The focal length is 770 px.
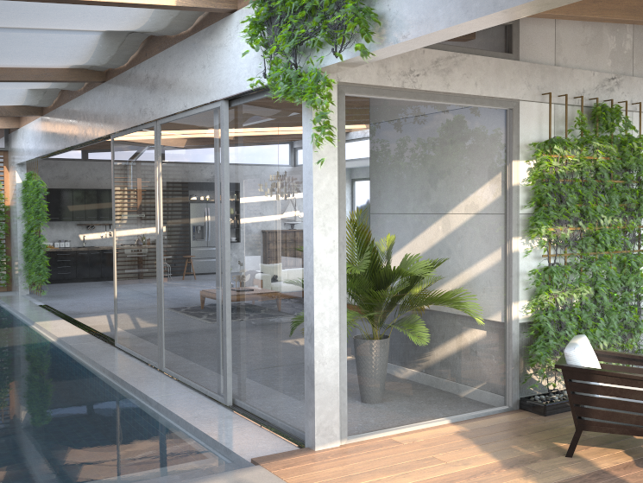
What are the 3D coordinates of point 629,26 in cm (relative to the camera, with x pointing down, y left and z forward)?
(-204, -292, 714)

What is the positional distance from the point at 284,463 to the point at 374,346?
3.68 feet

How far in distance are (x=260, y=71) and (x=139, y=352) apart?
440 cm

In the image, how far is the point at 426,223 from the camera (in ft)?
19.8

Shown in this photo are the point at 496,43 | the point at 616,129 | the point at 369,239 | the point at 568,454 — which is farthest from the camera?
the point at 616,129

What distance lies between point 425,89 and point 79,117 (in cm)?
697

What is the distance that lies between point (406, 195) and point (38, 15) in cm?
353

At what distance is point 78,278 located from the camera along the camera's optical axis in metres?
19.0

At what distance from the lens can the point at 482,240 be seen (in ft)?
20.7

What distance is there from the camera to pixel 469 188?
6.23 meters

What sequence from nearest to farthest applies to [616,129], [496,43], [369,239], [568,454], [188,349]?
1. [568,454]
2. [369,239]
3. [496,43]
4. [616,129]
5. [188,349]

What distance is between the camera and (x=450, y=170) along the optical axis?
612cm

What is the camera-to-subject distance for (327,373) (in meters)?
5.54

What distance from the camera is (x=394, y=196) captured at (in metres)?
5.86

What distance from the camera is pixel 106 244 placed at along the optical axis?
65.3 ft

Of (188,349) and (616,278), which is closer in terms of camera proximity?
(616,278)

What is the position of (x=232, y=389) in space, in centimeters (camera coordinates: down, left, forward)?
(134, 81, 702)

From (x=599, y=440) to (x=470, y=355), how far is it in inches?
47.2

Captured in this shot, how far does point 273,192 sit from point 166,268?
99.0 inches

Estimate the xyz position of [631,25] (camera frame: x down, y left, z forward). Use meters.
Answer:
(-2.05, -2.95, 7.15)

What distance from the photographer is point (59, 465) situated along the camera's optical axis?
5589 mm

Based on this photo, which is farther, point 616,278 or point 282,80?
point 616,278

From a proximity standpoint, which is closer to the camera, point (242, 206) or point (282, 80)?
point (282, 80)
